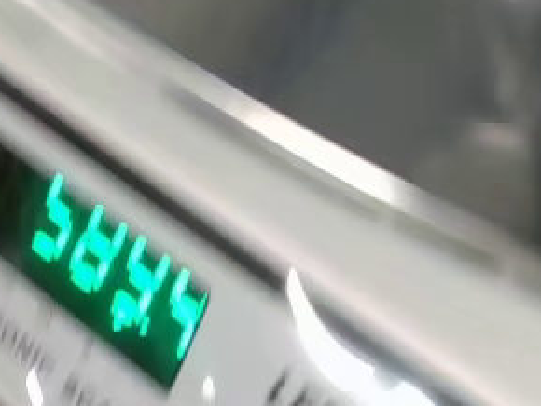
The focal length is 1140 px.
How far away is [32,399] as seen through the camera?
0.23 meters

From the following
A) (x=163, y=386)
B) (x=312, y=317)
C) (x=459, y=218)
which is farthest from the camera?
(x=163, y=386)

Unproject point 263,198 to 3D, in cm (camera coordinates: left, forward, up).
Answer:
(0.1, 19.7, 0.1)

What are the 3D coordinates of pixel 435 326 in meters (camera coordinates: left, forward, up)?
(-0.026, 0.182, -0.020)

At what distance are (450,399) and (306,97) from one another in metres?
0.05

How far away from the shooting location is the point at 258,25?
0.19m

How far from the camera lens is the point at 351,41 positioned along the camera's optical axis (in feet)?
0.62

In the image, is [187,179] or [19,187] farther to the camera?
[19,187]

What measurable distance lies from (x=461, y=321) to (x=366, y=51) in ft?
0.15

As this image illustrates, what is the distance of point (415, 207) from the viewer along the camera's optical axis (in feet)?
0.55

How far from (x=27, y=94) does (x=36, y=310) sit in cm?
4.4

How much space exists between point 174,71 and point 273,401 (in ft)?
0.20

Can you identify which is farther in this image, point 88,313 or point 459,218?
point 88,313

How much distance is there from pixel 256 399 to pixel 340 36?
6.6cm

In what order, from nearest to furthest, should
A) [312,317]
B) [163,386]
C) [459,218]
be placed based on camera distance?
[459,218]
[312,317]
[163,386]

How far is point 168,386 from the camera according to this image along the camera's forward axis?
0.705ft

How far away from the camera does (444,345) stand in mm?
182

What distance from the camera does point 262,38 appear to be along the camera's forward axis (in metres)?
0.19

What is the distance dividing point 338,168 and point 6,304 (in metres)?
0.09

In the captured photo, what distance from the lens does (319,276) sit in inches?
7.60

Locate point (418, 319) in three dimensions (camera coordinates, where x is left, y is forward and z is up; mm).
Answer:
(-24, 183, -19)

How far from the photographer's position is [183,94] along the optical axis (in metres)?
0.19
